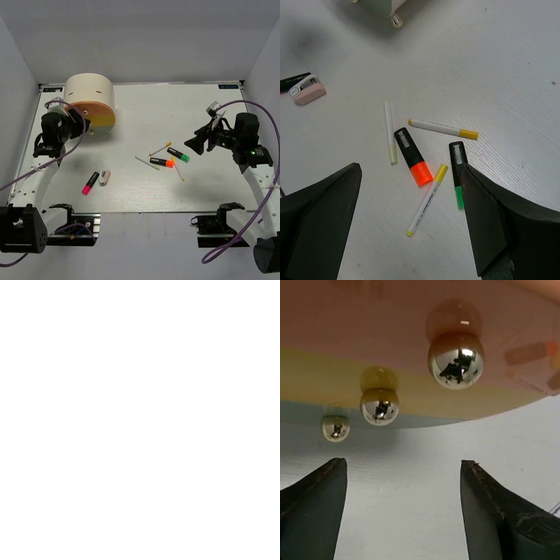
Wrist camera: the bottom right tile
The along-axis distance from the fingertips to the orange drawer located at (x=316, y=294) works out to 1.7 centimeters.
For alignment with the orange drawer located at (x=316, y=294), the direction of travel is left.
